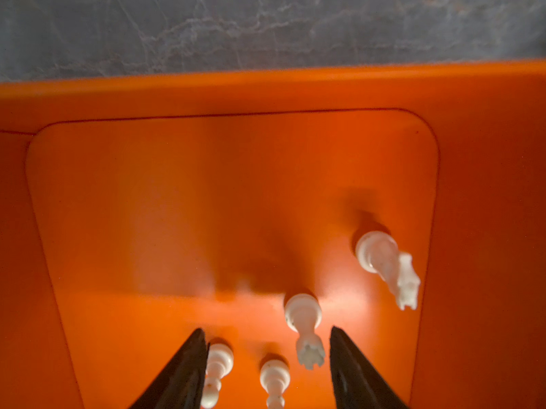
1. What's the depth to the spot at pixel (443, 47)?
Looks like 9.5 centimeters.
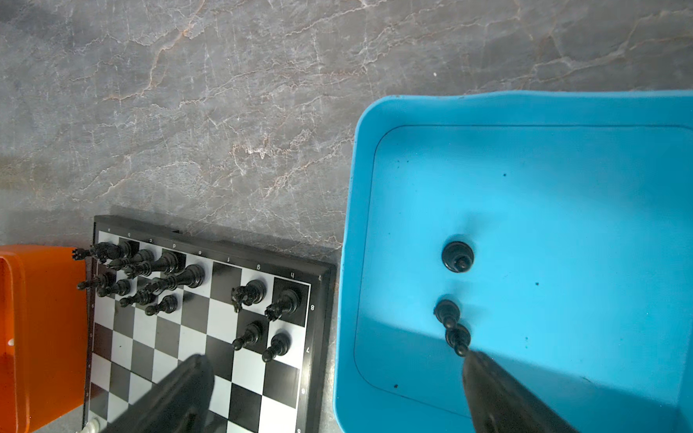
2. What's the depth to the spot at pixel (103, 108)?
Looks like 29.2 centimeters.
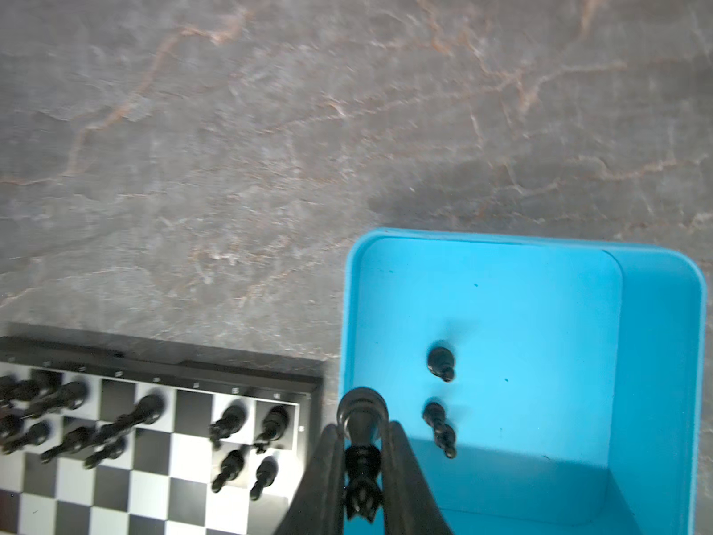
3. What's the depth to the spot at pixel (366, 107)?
Looks like 22.7 centimeters.
